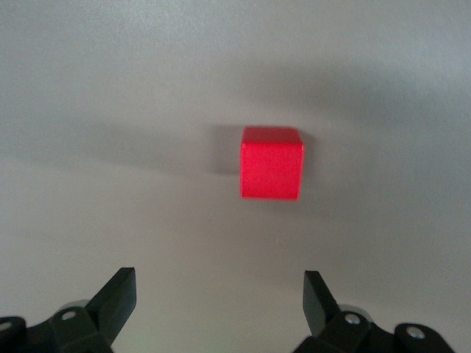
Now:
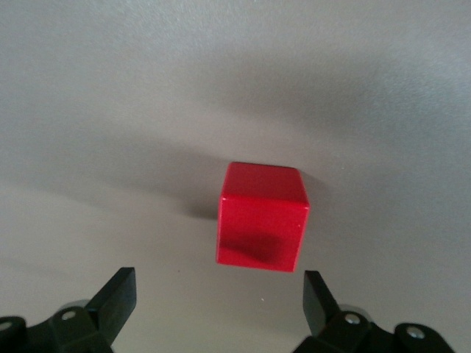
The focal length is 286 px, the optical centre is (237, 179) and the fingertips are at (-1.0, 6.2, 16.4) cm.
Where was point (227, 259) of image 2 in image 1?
[248, 192]
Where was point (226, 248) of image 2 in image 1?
[247, 183]
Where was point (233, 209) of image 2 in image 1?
[250, 152]
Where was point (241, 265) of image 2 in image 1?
[258, 197]
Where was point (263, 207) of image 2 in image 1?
[271, 149]
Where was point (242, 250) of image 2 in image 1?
[258, 183]
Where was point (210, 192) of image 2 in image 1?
[231, 152]
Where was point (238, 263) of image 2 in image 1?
[256, 195]
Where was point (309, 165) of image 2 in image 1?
[304, 124]
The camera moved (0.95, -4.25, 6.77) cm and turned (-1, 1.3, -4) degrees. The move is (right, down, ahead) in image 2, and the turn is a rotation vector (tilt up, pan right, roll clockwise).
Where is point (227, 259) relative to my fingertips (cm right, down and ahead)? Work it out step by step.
In image 1: (248, 192)
Lens distortion: small
With the camera's turn undone = (248, 192) rotated by (1, -1.3, 4) degrees = (241, 188)
Shift in y = 188 − 259 = -71 px
Pixels from centre = 188 − 179 = 9 px
Depth = (focal length × move down − pixels from centre × move ahead) ÷ shift = (286 × (-4.25) − 9 × 6.77) ÷ (-71) = (-1215.5 − 60.93) ÷ (-71) = -1276.43 ÷ (-71) = 18.0 cm
Right of the camera = (x − centre x) × depth ÷ focal length = (227 − 237) × 18.0 ÷ 286 = -0.6 cm
Down from the camera = (y − centre y) × depth ÷ focal length = (259 − 179) × 18.0 ÷ 286 = 5.0 cm
Offset = (right, down, depth) − fingertips = (-0.6, 5.0, 18.0) − (-1.0, 6.2, 16.4) = (0.4, -1.2, 1.6) cm
Is that point where the fingertips would close? no
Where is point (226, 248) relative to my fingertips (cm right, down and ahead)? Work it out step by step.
In image 1: (247, 183)
Lens distortion: small
With the camera's turn undone = (247, 183) rotated by (1, -1.3, 4) degrees = (240, 178)
Shift in y = 178 − 248 = -70 px
Pixels from centre = 178 − 179 = -1 px
Depth = (focal length × move down − pixels from centre × move ahead) ÷ shift = (286 × (-4.25) − (-1) × 6.77) ÷ (-70) = (-1215.5 − (-6.77)) ÷ (-70) = -1208.73 ÷ (-70) = 17.3 cm
Right of the camera = (x − centre x) × depth ÷ focal length = (226 − 237) × 17.3 ÷ 286 = -0.7 cm
Down from the camera = (y − centre y) × depth ÷ focal length = (248 − 179) × 17.3 ÷ 286 = 4.2 cm
Offset = (right, down, depth) − fingertips = (-0.7, 4.2, 17.3) − (-1.0, 6.2, 16.4) = (0.3, -2.0, 0.9) cm
Is that point where the fingertips would close? no
